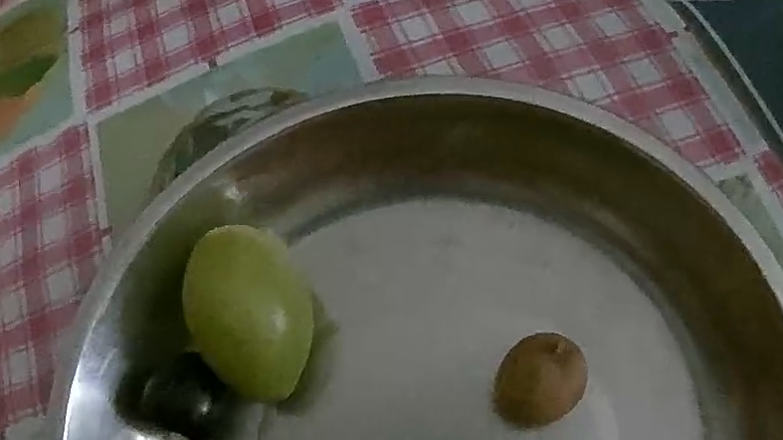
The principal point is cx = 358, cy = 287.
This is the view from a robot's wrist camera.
Query: I need the 3D location of the dark plum in the camera's coordinate frame (x right, y down, z forward). What is it in inches?
Result: (-2.2, 1.1, 7.0)
